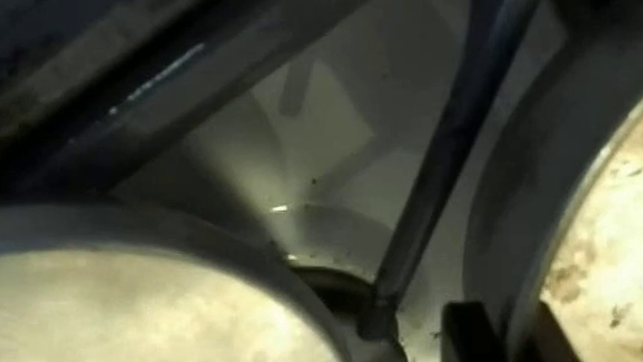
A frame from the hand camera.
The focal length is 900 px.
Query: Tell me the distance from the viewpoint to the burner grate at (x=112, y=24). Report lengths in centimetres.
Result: Approximately 16.9 cm.
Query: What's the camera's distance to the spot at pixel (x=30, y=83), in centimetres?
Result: Roughly 17.3 cm.
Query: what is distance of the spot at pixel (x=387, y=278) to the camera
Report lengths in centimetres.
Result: It's about 20.3 cm away.
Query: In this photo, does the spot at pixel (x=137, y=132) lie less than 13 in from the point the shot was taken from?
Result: Yes
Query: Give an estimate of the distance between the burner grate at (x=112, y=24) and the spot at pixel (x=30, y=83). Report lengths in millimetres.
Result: I'd say 20 mm.
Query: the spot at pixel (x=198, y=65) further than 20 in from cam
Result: No
